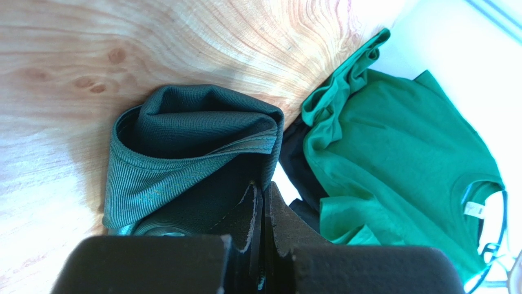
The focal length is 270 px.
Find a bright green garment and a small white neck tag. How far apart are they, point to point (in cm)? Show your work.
Bright green garment: pixel (392, 141), depth ≈ 53.7 cm
Small white neck tag: pixel (473, 208), depth ≈ 49.6 cm
Offset across the image ≈ 18.7 cm
Depth offset = 53.7 − 49.6 = 4.1 cm
Distance = √(offset across the image² + depth offset²) = √(18.7² + 4.1²) = 19.1 cm
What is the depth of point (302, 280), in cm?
3.1
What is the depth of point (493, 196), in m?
0.543
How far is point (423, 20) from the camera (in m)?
0.634
